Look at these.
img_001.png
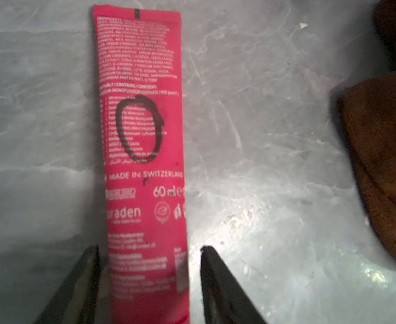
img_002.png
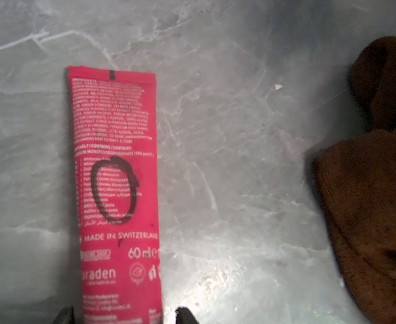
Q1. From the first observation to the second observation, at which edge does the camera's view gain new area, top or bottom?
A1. top

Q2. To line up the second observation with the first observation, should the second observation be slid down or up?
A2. up

